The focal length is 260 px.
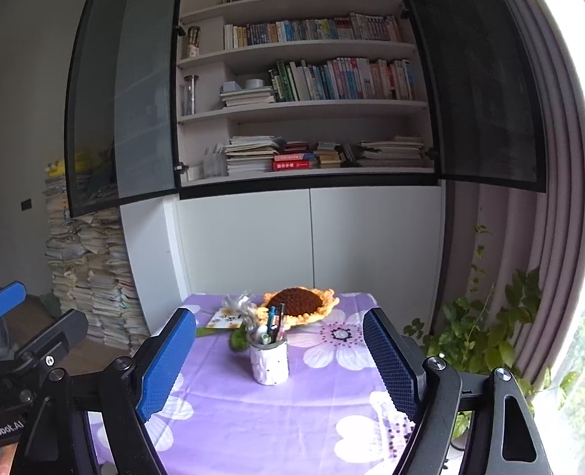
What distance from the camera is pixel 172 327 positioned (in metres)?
0.094

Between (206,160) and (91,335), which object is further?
(91,335)

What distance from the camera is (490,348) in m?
0.496

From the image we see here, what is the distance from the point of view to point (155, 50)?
69.2 cm

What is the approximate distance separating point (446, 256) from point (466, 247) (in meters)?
0.126

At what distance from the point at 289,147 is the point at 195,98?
45.3cm

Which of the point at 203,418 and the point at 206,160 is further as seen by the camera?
the point at 206,160

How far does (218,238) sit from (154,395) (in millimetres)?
924

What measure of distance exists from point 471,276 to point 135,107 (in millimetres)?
1312

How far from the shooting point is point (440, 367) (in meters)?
0.071

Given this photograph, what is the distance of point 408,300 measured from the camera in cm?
98.9

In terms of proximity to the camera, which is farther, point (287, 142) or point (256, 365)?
point (287, 142)

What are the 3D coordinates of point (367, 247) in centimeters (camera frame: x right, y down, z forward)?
(28.1, 3.6, 94.1)

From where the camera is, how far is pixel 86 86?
16.63 inches

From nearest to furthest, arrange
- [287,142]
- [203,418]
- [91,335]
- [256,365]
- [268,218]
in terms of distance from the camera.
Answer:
[203,418]
[256,365]
[268,218]
[287,142]
[91,335]

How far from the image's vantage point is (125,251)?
3.321 ft

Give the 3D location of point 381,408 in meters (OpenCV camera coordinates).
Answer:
(0.151, 0.281, 0.339)

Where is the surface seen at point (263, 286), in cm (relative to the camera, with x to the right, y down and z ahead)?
(-11.2, 19.5, 99.8)

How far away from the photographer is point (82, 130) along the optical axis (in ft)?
1.471

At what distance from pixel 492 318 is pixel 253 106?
43.48 inches

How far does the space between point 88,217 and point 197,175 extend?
2.159 ft

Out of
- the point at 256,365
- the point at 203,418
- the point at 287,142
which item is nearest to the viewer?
the point at 203,418

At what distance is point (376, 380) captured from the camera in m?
0.408
